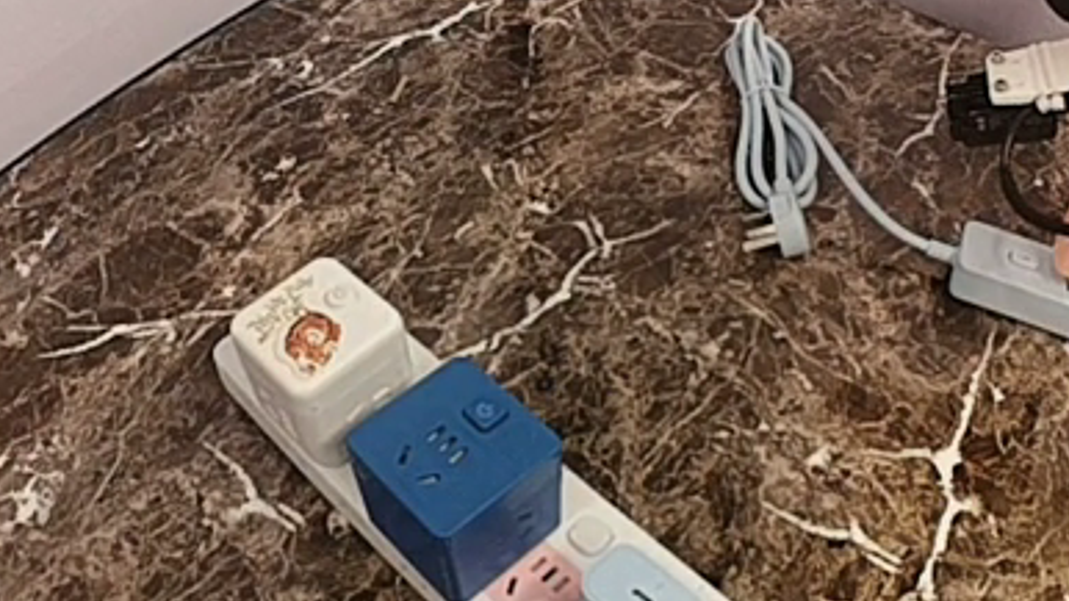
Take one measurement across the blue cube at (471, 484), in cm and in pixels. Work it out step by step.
True size: about 7.7 cm
Edges: (397, 396), (525, 549)
Size in the image = sqrt((525 - 397)^2 + (549 - 396)^2) = 199 px
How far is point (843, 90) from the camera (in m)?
0.642
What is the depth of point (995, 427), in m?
0.455
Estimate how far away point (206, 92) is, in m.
0.624
